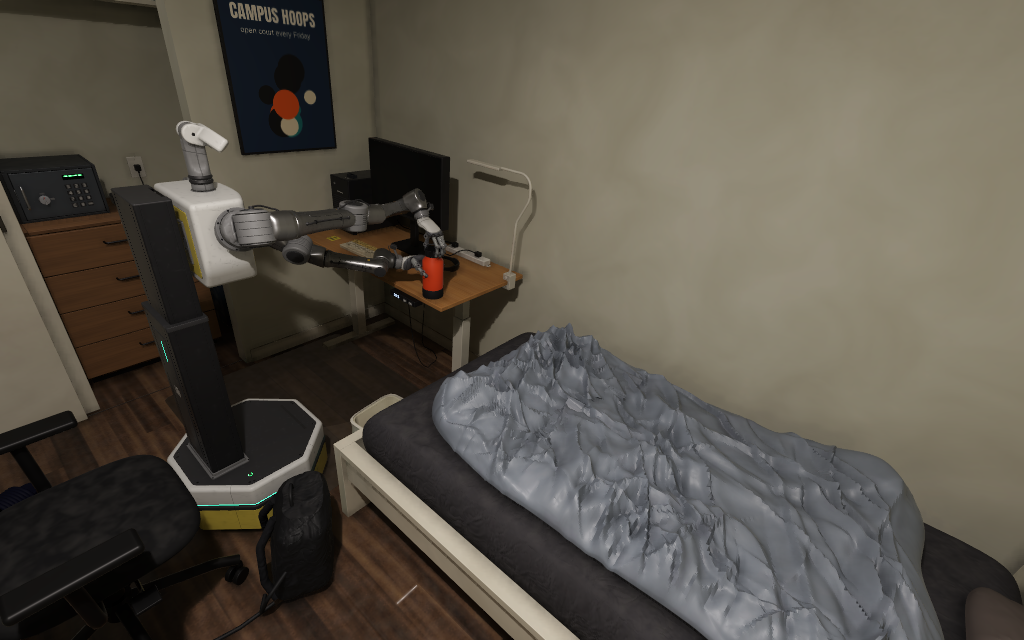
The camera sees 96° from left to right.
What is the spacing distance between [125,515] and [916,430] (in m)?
2.472

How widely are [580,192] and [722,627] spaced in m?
1.644

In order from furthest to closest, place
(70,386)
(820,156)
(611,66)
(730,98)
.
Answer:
(70,386) > (611,66) > (730,98) > (820,156)

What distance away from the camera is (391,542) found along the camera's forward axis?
1863mm

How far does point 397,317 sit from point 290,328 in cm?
72.7

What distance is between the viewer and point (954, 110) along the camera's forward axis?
1263 millimetres

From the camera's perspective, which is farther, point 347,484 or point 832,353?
point 347,484

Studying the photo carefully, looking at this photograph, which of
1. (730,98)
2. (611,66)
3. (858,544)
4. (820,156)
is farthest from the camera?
(611,66)

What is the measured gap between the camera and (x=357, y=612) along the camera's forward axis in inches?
63.84

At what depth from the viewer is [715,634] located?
110.5cm

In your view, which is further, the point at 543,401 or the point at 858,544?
the point at 543,401

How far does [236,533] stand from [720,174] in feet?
7.566

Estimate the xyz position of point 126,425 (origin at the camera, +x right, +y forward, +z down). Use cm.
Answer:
(-189.0, 228.0, 51.7)

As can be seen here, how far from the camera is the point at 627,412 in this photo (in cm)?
178.3

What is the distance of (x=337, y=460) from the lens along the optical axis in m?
1.807

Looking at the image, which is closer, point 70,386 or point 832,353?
point 832,353

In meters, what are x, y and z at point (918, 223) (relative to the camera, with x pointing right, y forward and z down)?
(1.211, 1.385, -0.287)

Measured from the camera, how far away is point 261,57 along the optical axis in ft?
7.353

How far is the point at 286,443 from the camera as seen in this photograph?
1.928 meters

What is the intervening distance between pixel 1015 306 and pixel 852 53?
0.854m

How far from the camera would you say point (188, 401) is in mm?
1590

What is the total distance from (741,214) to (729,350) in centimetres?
54.4

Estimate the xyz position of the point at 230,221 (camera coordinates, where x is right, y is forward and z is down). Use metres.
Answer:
(-0.835, 1.379, -0.292)
